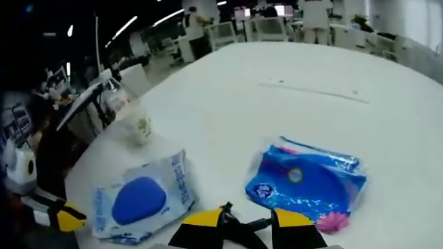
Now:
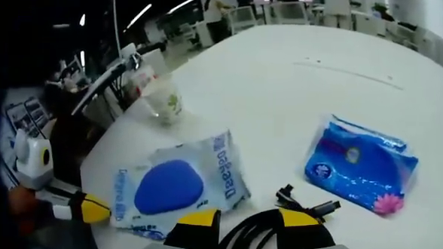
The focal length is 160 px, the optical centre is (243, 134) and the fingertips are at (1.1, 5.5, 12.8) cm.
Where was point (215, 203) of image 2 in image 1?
[175, 208]
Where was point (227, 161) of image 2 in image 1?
[181, 173]
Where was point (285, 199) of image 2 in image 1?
[226, 215]
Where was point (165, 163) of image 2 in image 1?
[135, 180]
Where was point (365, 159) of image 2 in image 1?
[308, 179]
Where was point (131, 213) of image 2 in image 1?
[110, 225]
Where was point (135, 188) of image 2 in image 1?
[112, 203]
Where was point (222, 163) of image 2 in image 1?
[178, 176]
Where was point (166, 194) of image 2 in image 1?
[137, 206]
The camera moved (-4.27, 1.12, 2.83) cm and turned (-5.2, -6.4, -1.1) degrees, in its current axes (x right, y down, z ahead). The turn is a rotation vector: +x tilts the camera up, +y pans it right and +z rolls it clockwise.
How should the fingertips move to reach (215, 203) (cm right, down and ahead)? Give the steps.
Same point in image 1: (175, 208)
Lens distortion: too large to triangulate
Depth by eye ≈ 16.0 cm
Right of the camera ≈ -3.0 cm
Down from the camera ≈ 7.4 cm
From the fingertips = (right, down, depth) - fingertips = (-3.0, 7.4, 16.0) - (1.1, 5.5, 12.8) = (-4.1, 1.9, 3.2) cm
Between the fingers? no
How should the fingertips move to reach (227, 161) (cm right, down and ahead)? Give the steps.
Same point in image 1: (181, 173)
Lens distortion: too large to triangulate
Depth by eye ≈ 18.3 cm
Right of the camera = (x - centre x) × depth / focal length = (227 - 243) × 18.3 / 160 = -1.8 cm
Down from the camera = (y - centre y) × depth / focal length = (161 - 134) × 18.3 / 160 = 3.1 cm
From the fingertips = (right, down, depth) - fingertips = (-1.8, 3.1, 18.3) - (1.1, 5.5, 12.8) = (-2.9, -2.4, 5.5) cm
Between the fingers? no
